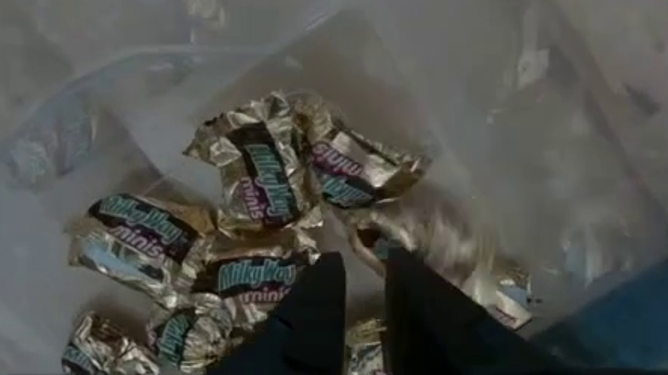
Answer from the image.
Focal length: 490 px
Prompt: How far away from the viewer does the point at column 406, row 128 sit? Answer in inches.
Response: The point at column 406, row 128 sits about 6.9 inches away.

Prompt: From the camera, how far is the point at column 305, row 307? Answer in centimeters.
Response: It's roughly 7.5 centimeters from the lens.

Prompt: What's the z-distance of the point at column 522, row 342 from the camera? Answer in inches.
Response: Around 2.6 inches.

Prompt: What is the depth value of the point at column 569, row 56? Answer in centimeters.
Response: Approximately 16.9 centimeters.

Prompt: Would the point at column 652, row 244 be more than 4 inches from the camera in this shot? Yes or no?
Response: yes

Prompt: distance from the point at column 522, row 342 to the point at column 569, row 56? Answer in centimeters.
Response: ~13.2 centimeters

